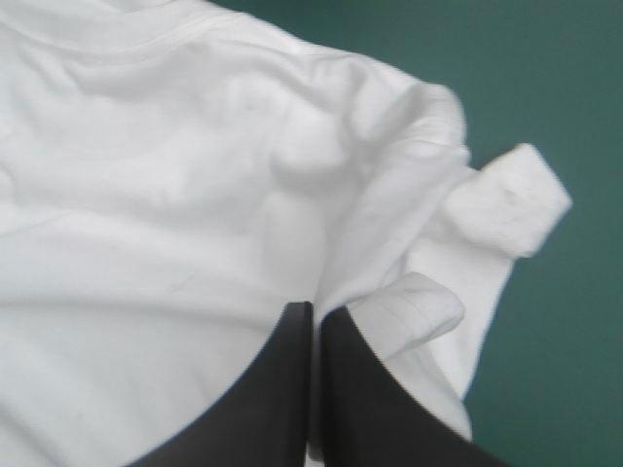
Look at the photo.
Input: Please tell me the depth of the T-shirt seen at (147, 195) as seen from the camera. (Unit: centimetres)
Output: It's roughly 26.3 centimetres from the lens.
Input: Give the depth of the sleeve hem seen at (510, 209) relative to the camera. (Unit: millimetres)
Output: Close to 229 millimetres.
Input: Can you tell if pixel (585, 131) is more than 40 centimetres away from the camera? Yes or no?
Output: No.
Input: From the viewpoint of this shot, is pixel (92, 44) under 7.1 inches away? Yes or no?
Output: No.
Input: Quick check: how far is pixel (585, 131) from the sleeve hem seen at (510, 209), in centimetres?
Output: I'd say 4.8 centimetres.
